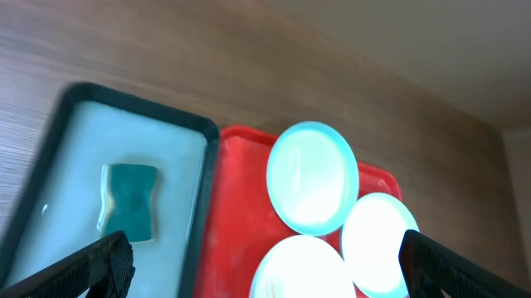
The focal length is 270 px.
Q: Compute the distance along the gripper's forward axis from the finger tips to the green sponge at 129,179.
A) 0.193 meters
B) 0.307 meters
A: A
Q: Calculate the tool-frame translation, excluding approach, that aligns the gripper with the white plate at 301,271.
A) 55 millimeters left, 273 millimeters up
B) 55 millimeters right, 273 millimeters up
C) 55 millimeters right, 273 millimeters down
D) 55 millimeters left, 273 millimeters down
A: C
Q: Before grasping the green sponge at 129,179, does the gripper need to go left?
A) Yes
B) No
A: A
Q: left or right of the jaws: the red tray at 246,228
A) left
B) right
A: A
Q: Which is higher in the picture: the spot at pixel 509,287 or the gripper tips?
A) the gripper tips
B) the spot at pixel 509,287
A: A
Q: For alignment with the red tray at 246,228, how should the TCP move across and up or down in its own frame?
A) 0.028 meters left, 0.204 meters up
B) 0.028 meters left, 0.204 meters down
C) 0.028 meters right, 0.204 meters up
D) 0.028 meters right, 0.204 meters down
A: B
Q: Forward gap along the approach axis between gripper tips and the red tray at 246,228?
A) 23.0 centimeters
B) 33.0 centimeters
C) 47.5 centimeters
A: A
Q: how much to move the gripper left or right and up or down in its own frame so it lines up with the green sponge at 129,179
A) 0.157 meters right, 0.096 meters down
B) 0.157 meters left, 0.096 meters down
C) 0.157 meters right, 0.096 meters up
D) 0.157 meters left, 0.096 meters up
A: B
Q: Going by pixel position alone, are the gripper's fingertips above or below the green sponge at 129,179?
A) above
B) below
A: B
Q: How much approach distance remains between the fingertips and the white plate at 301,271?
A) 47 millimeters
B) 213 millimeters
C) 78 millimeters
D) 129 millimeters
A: B
